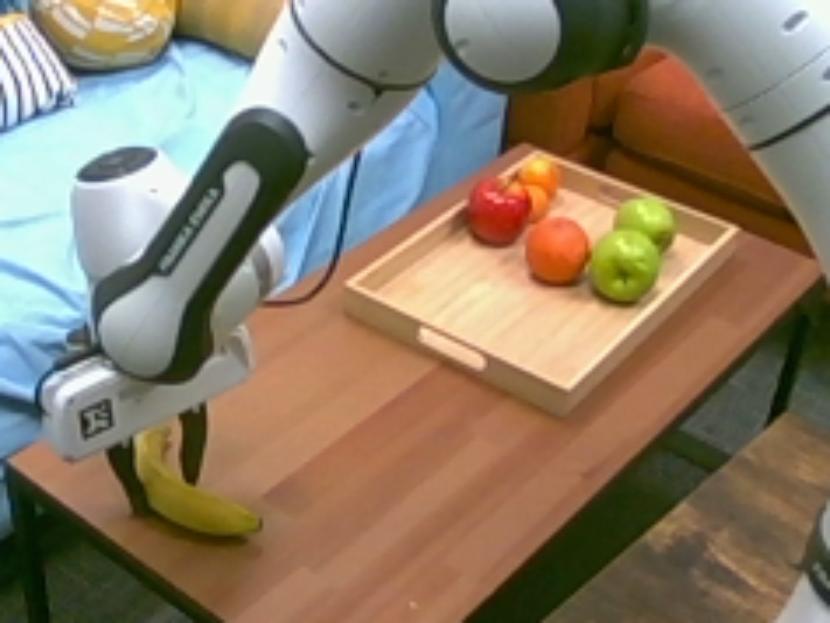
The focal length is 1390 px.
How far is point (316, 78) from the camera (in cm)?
92.0
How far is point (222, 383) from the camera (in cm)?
125.4
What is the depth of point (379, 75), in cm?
91.3
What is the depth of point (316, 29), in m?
0.912
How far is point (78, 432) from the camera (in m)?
1.178
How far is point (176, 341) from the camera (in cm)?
101.2
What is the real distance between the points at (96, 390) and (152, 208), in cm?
17.5
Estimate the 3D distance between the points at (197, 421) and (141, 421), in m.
0.068
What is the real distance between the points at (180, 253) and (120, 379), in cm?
23.3
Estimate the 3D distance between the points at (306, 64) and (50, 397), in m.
0.400
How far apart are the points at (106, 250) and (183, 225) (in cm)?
15.3
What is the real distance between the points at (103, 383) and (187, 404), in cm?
9.6
